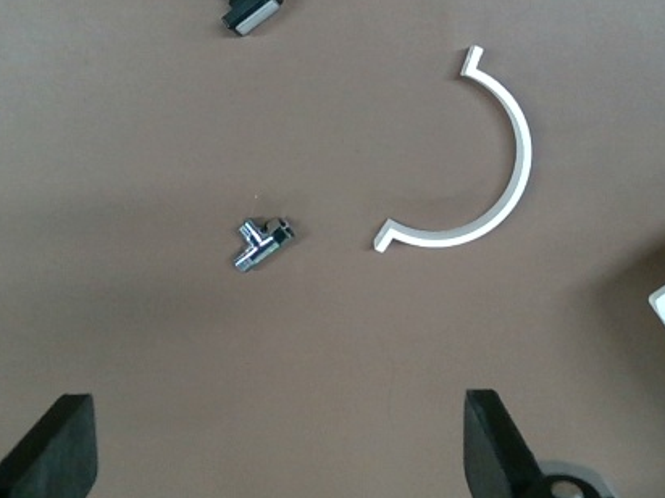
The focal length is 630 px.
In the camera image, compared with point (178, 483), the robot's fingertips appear higher.
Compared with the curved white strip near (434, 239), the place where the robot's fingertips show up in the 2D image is lower.
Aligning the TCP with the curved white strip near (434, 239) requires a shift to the right.
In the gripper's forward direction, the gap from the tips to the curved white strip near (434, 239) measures 387 mm.
